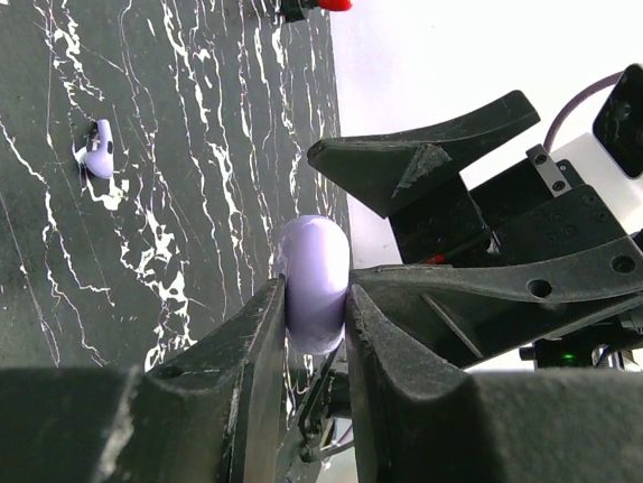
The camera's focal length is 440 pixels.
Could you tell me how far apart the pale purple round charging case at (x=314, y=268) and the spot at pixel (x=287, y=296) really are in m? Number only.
0.014
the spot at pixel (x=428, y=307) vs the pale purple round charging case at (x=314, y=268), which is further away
spot at pixel (x=428, y=307)
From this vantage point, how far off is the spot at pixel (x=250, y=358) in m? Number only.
0.085
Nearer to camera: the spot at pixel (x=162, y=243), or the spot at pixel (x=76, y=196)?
spot at pixel (x=76, y=196)
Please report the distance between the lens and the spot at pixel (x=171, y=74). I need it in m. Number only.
0.301
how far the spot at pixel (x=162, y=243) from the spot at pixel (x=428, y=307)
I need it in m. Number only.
0.186
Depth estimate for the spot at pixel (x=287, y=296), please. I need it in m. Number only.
0.142
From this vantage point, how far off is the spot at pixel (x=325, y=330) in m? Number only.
0.141
